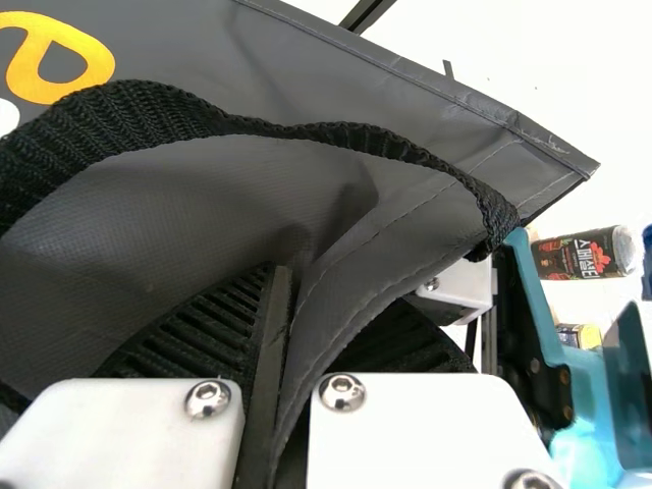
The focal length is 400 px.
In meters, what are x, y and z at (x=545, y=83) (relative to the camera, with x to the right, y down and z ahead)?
(0.392, -0.277, 0.703)

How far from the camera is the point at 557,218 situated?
25.64 inches

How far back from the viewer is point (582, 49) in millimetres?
609

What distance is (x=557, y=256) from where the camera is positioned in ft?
1.821

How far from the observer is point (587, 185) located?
0.708 meters

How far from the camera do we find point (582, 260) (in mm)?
523

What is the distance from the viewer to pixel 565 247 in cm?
54.5

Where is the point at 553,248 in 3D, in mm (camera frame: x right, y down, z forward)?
(325, 14, 562)

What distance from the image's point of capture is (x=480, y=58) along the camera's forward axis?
582 millimetres

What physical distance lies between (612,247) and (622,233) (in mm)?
22

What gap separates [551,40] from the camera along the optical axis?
0.562 meters

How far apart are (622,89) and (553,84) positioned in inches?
4.31

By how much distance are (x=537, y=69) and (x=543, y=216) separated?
0.247 m

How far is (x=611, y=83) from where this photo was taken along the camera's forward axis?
0.656 m

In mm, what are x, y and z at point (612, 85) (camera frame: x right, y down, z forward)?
(478, -255, 655)

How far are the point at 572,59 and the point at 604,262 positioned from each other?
1.155 feet
